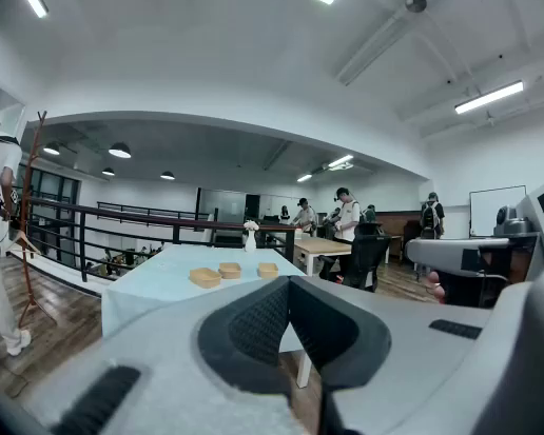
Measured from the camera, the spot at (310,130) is 1.85 m away.
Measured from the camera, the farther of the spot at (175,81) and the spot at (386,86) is the spot at (386,86).
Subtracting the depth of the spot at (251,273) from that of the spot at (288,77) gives 0.84 m.
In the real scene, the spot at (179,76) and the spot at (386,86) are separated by 3.33 m, point to point.
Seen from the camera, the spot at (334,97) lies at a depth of 1.99 m.
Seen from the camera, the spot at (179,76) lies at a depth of 1.42 m.
